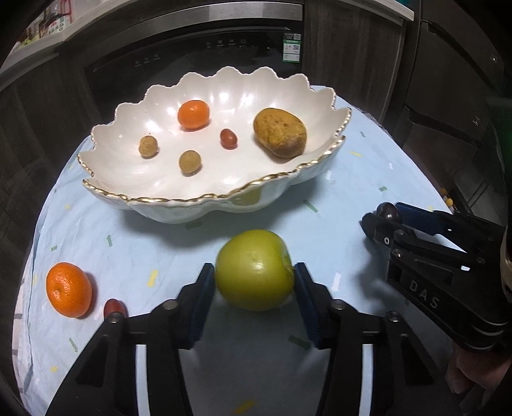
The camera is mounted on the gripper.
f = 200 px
Quick check: the green apple located at (253, 265) wider than 0.03 m?
a: Yes b: No
a: Yes
Which is nearer to the camera, would you say: the white scalloped bowl located at (137, 184) or the green apple located at (253, 265)?
a: the white scalloped bowl b: the green apple
b: the green apple
